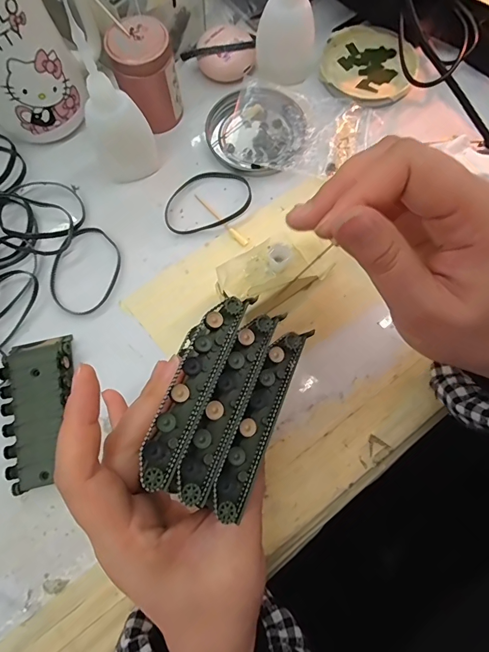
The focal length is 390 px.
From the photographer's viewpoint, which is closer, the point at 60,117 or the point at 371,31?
the point at 60,117

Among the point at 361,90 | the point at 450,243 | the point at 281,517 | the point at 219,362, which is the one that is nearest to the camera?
the point at 450,243

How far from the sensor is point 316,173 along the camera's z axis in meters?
0.300

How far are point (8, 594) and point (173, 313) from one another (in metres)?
0.200

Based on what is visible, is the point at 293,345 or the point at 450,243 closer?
the point at 450,243

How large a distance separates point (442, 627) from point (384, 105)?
470 millimetres

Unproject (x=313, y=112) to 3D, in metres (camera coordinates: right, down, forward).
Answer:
(0.056, -0.172, 0.318)

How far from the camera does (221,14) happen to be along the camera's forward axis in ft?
1.163

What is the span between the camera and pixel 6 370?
0.261 m

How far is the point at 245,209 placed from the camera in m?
0.302

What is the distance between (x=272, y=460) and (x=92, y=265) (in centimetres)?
19.0

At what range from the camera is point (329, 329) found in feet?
0.907

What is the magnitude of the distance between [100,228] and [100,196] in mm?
31

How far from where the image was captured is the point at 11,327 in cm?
28.1

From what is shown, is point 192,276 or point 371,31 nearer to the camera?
point 192,276

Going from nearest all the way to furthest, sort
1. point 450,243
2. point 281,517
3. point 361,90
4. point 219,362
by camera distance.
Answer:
point 450,243, point 219,362, point 281,517, point 361,90

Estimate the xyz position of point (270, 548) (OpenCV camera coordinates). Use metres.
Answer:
(0.016, 0.136, 0.240)

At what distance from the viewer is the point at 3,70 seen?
0.847 feet

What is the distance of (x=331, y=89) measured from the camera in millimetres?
329

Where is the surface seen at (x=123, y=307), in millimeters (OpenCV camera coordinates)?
(-88, -13, 286)

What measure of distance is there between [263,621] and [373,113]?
1.196 feet

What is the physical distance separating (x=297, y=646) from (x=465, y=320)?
0.630ft

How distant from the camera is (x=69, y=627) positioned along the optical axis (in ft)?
0.747
